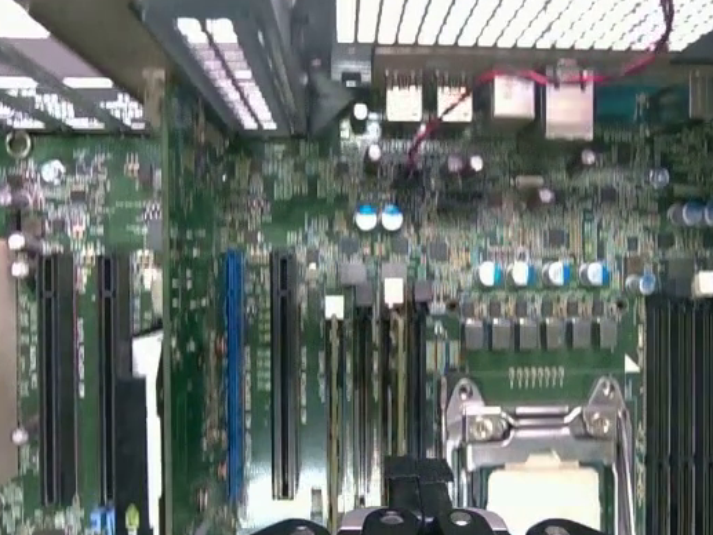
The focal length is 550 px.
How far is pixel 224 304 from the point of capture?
0.188m

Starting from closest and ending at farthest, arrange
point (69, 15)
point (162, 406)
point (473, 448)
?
point (69, 15)
point (162, 406)
point (473, 448)

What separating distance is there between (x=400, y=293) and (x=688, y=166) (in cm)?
12.8

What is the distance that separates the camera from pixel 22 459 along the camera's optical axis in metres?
0.202

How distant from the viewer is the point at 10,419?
0.643 feet

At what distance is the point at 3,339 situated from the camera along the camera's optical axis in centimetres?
19.4

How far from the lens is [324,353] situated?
0.672 ft

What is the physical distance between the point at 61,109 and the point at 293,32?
8.2 centimetres

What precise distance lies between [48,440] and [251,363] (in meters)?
0.075

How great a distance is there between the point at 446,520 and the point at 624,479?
0.129 meters

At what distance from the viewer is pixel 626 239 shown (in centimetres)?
20.8

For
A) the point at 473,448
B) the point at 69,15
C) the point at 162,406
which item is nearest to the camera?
the point at 69,15

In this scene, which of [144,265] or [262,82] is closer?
[262,82]

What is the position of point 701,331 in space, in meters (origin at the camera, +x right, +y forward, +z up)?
(0.134, 0.205, -0.025)

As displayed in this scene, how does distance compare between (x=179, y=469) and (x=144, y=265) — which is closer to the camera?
(x=179, y=469)

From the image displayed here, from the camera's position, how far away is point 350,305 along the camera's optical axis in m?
0.202

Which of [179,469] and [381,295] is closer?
[179,469]

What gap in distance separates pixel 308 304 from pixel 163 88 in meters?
0.095

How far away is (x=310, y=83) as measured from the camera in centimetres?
19.2

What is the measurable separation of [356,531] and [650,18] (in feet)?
0.504

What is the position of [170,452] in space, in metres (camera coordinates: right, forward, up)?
(-0.045, 0.134, -0.045)

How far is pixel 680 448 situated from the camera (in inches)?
8.01

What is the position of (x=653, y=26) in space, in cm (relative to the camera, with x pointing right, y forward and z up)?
(8.7, 15.5, 7.0)
